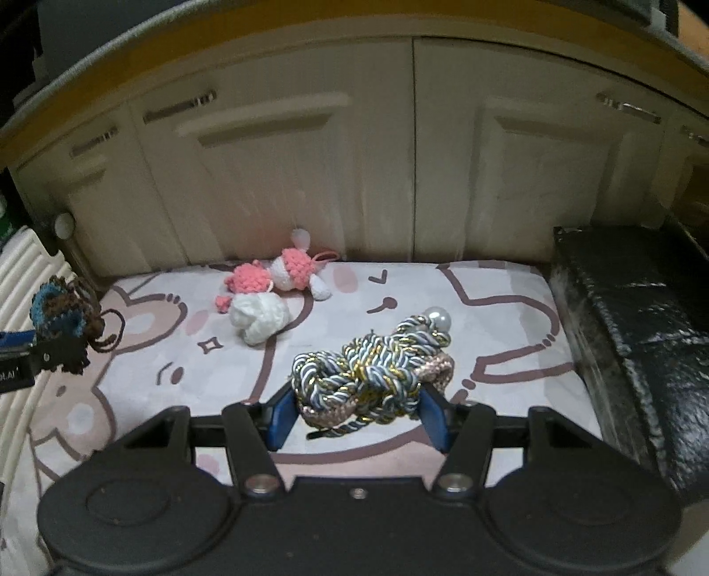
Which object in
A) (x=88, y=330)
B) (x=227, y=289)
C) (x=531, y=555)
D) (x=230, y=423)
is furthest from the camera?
(x=227, y=289)

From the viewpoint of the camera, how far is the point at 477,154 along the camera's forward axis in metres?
0.327

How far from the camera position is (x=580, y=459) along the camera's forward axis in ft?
0.182

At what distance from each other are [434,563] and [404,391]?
9.2 centimetres

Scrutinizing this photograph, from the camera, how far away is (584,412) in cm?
26.8

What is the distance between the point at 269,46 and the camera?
23.9 cm

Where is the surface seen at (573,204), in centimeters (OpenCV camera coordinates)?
(27.6, -13.5, 35.1)

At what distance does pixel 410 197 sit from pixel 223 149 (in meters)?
0.235

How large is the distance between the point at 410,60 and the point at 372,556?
35.7cm

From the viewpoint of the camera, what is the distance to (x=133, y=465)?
5.2cm

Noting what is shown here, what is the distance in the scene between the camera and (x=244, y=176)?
366 mm

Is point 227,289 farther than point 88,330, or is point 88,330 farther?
point 227,289

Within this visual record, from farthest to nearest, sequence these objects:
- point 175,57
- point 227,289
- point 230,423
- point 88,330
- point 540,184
point 227,289 > point 540,184 > point 175,57 > point 88,330 > point 230,423

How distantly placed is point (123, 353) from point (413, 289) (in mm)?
401

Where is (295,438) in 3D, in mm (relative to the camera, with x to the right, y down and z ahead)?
(-59, 119, 278)

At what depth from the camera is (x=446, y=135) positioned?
12.39 inches

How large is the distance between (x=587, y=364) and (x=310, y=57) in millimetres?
424

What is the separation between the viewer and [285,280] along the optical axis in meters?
0.394

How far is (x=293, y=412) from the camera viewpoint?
0.399ft

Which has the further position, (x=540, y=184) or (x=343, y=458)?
(x=540, y=184)

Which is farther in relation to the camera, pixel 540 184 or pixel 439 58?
pixel 540 184

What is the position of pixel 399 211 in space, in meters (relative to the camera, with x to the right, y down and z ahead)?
(0.047, -0.119, 0.394)

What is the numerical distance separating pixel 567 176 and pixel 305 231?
1.129 ft
